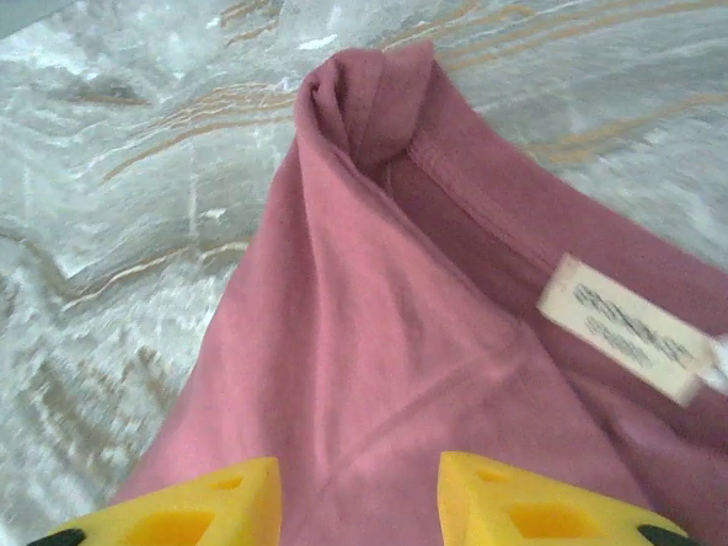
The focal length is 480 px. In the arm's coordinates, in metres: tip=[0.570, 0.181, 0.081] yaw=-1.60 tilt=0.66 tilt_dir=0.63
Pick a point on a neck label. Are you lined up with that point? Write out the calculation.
Neck label: pixel (624, 325)
Where the gripper would land, going straight down: (429, 430)
Offset right in the image ≈ 0.049 m
Offset up in the image ≈ 0.028 m
Image right, in the arm's axes = (cos(yaw), sin(yaw)) = (cos(-1.60), sin(-1.60)) = (-0.029, -1.000)
Image up, in the arm's axes = (-sin(yaw), cos(yaw)) = (1.000, -0.029)
Move = offset right × image right + offset up × image up = 0.049 × (-0.029, -1.000) + 0.028 × (1.000, -0.029) = (0.027, -0.050) m
Goal = tip + move = (0.570, 0.181) + (0.027, -0.050) = (0.597, 0.131) m
Distance to move = √(0.027² + (-0.050)²) = 0.057 m
Lined up (within 0.02 m)? 0.057 ≥ 0.02, so no
